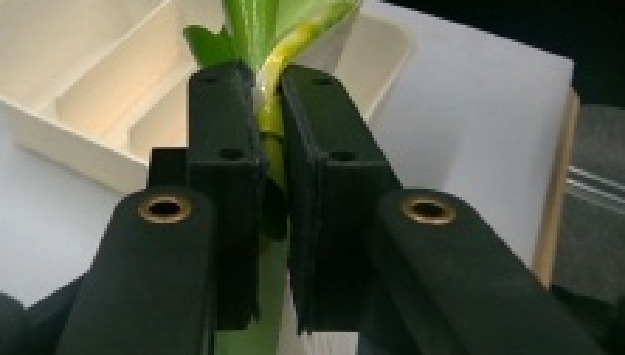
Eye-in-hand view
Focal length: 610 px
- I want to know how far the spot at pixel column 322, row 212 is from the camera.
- 3.3 inches
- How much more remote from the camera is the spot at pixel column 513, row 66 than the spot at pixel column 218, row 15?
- 4.1 inches
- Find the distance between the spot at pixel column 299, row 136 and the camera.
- 3.5 inches
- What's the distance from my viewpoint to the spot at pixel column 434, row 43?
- 20.5 inches
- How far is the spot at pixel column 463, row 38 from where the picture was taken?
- 20.9 inches
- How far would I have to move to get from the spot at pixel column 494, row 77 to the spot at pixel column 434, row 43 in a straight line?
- 2.2 inches
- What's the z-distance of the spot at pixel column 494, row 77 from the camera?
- 19.7 inches
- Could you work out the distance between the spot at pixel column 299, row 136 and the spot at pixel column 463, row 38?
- 18.6 inches
